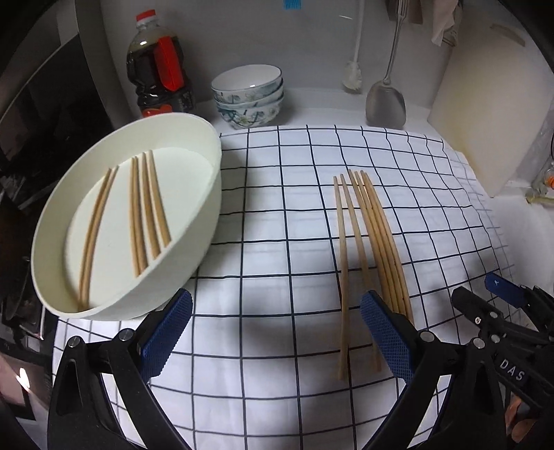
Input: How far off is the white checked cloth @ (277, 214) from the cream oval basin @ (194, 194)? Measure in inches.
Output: 3.9
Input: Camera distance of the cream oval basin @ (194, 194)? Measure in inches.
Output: 9.1
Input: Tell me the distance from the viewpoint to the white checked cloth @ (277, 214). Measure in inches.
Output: 9.5
